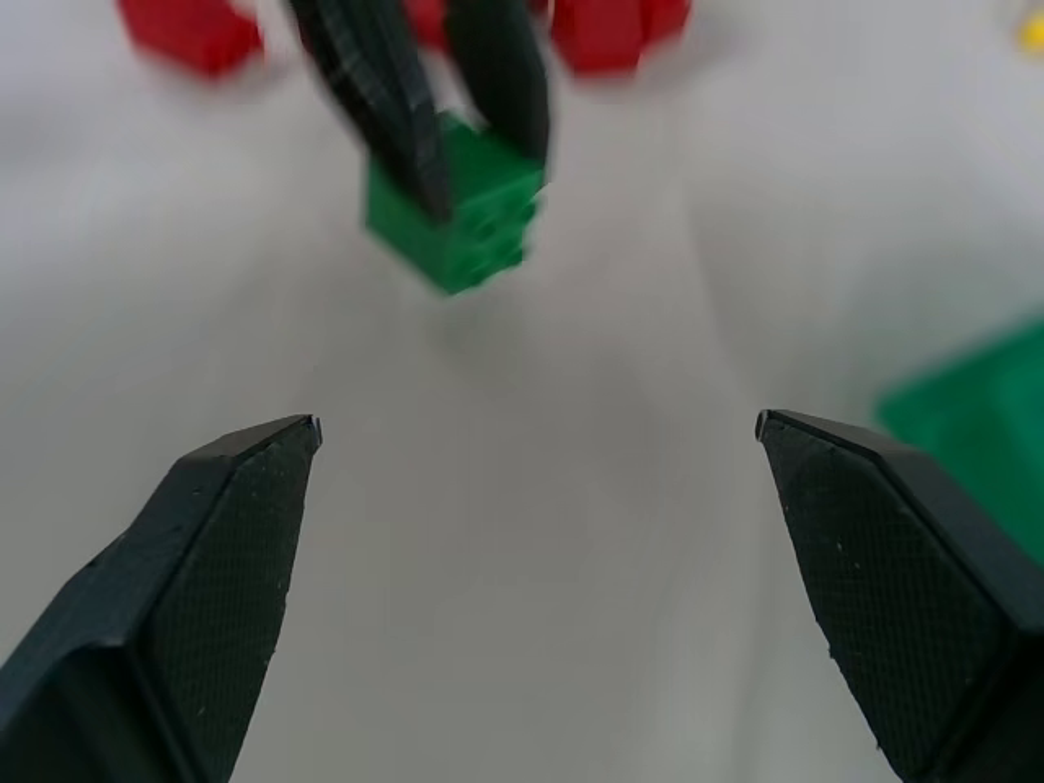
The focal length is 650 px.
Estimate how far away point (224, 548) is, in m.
0.07
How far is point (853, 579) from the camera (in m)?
0.08
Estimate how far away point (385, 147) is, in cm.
14.1
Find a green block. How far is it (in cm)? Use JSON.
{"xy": [459, 211], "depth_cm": 15.7}
